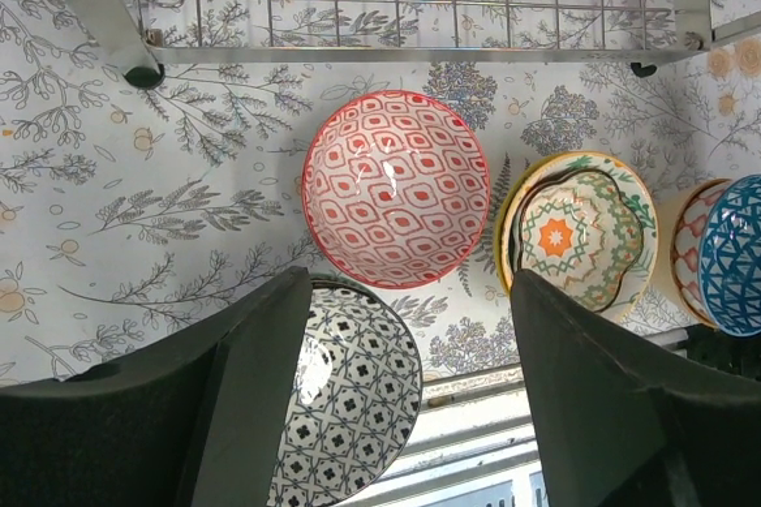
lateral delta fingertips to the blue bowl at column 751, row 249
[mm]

271 millimetres to the right

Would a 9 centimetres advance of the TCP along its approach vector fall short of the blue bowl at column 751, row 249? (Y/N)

Y

